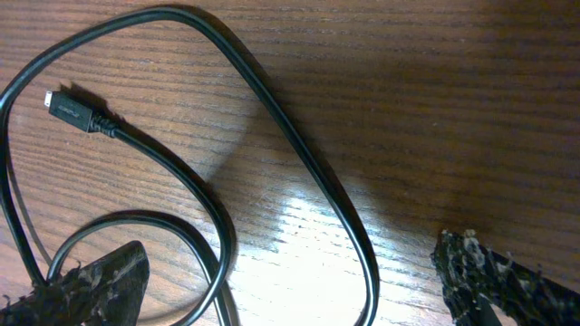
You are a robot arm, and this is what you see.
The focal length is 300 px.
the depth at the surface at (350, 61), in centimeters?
About 9.1 cm.
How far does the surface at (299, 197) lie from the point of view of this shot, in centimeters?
About 10.5 cm.
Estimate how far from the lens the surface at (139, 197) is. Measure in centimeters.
About 12.6 cm.
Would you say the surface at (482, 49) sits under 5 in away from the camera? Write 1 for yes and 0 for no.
1
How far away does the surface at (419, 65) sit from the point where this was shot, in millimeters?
About 86 mm.
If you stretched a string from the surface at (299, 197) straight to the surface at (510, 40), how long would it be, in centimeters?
About 7.7 cm.
